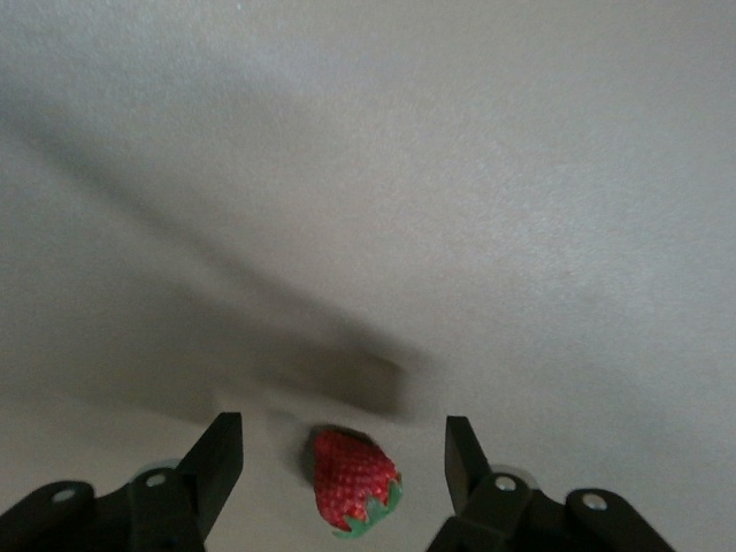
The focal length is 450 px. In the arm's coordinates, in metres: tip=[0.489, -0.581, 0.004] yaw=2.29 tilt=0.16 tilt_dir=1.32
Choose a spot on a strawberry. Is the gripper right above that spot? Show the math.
Strawberry: pixel (357, 477)
Where the gripper would land: (343, 449)
Error right in the picture: about 0.004 m
Error up in the picture: about -0.005 m
Picture right, in the arm's axes = (cos(yaw), sin(yaw)) = (cos(2.29), sin(2.29)) = (-0.659, 0.752)
Picture up, in the arm's axes = (-sin(yaw), cos(yaw)) = (-0.752, -0.659)
Move = error right * picture right + error up * picture up = 0.004 * (-0.659, 0.752) + (-0.005) * (-0.752, -0.659) = (0.001, 0.006) m
New position = tip + move = (0.489, -0.581) + (0.001, 0.006) = (0.490, -0.575) m
Distance to move = sqrt(0.001^2 + 0.006^2) = 0.006 m
Lined up (within 0.02 m)? 0.006 < 0.02, so yes
